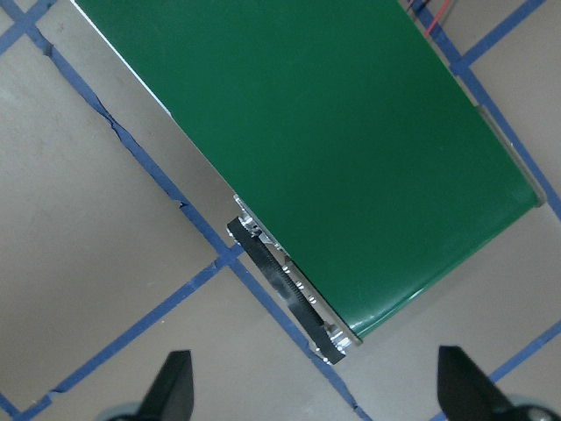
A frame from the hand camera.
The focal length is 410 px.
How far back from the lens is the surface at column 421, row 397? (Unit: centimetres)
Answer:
35.5 cm
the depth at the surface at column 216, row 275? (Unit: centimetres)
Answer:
33.6 cm
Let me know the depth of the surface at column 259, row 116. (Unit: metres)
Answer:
0.244 m
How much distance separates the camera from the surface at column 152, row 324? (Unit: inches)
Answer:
13.5 in
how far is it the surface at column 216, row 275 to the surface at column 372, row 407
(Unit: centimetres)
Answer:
18.0 cm
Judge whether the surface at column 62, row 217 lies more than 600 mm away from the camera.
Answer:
Nope
